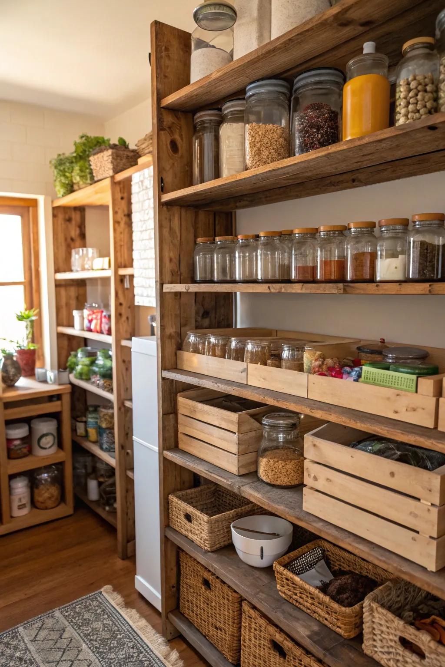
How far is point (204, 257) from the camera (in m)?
1.893
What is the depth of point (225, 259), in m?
1.819
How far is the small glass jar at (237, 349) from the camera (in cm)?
173.8
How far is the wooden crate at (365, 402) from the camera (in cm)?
123.4
